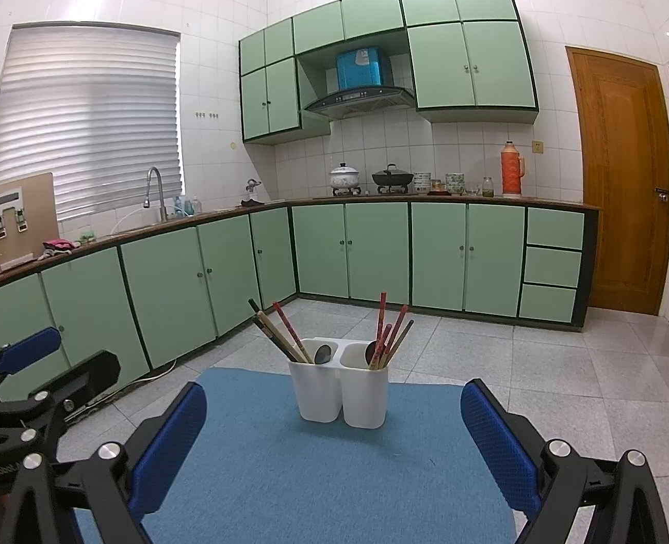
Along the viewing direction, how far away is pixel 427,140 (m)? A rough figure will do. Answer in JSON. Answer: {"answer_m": 2.3}
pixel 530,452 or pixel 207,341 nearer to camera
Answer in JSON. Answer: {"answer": "pixel 530,452"}
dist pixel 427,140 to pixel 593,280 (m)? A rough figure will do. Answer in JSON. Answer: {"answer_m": 1.7}
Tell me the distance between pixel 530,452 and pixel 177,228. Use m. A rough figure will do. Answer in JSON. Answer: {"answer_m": 1.7}
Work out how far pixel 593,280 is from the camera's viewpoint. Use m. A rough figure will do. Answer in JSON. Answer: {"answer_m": 1.8}
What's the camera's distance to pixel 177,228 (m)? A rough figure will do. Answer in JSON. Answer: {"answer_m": 1.5}
